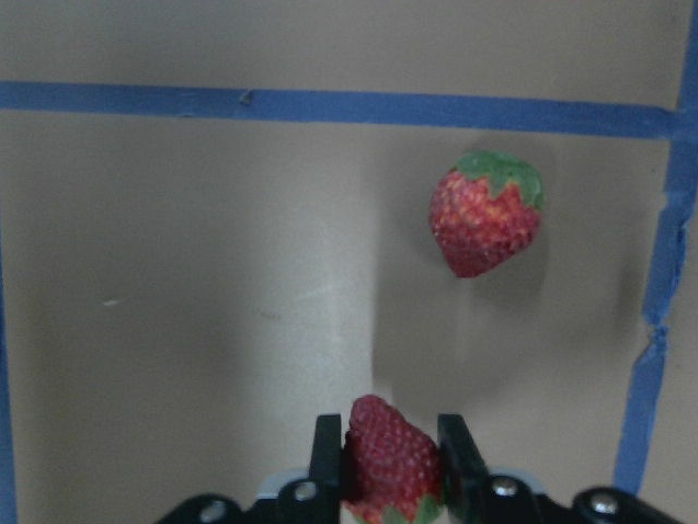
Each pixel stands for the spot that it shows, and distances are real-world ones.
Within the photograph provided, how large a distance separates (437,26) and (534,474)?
152mm

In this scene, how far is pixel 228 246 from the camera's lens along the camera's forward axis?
178mm

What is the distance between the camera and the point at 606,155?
0.155m

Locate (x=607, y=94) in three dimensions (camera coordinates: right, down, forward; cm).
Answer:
(7.8, -5.0, 15.2)

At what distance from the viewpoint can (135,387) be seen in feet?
0.637

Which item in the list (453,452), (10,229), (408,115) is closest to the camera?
(453,452)

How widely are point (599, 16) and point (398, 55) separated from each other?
60 mm

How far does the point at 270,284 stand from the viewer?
178mm

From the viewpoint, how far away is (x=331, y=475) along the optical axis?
0.122m

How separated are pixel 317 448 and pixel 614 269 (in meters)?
0.107

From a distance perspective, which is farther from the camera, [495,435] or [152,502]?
[152,502]

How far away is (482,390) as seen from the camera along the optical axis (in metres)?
0.174

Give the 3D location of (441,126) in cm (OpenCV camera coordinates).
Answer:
(2.9, -4.3, 16.0)

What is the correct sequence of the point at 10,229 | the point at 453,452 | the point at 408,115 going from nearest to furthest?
1. the point at 453,452
2. the point at 408,115
3. the point at 10,229

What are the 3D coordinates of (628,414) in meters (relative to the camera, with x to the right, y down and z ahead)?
(0.093, 0.051, 0.168)

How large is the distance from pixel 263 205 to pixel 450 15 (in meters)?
0.084

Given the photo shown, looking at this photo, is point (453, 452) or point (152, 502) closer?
point (453, 452)

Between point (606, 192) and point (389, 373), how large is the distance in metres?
0.092

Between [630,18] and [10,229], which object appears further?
[10,229]

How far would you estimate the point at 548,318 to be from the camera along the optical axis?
166 mm

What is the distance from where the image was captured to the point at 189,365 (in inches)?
7.43

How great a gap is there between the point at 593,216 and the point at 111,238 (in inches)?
6.47

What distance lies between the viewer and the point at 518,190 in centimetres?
13.6
